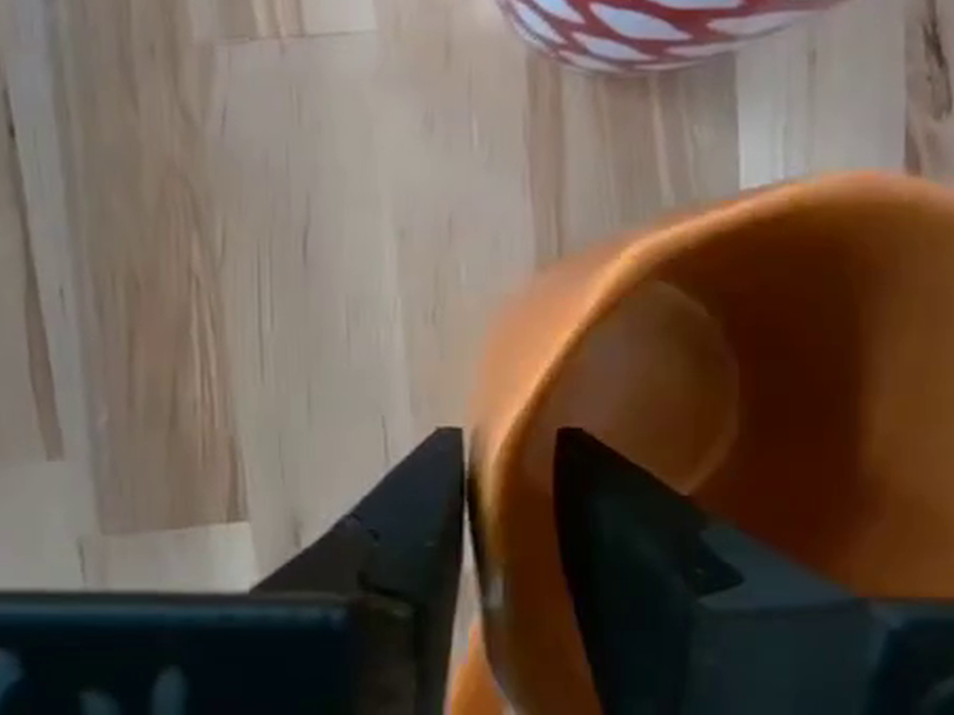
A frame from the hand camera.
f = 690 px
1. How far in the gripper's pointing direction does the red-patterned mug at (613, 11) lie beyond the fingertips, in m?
about 0.017 m
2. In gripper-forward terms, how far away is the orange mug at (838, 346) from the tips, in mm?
about 24 mm
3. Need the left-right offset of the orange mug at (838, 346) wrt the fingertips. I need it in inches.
right 2.5 in
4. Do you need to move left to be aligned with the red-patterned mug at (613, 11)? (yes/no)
no
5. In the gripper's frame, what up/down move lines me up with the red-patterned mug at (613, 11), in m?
up 0.067 m
